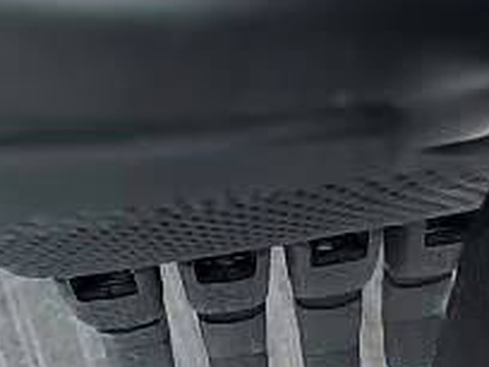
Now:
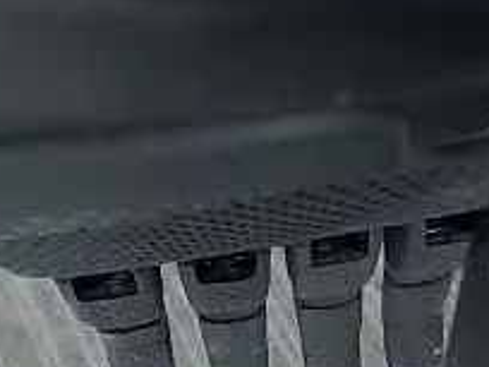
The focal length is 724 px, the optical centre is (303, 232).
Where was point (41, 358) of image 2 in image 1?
out of view
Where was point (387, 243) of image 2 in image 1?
on the gripper
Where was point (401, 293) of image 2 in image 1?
on the gripper
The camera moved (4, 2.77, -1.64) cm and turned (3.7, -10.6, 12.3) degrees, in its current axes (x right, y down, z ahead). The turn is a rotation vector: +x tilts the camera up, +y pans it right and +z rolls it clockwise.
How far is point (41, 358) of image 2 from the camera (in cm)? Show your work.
Match in image 1: out of view, so can't triangulate
Estimated depth ≈ 55.2 cm
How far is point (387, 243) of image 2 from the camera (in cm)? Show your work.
Match in image 1: it moves with the camera, so can't triangulate
Estimated depth ≈ 12.3 cm
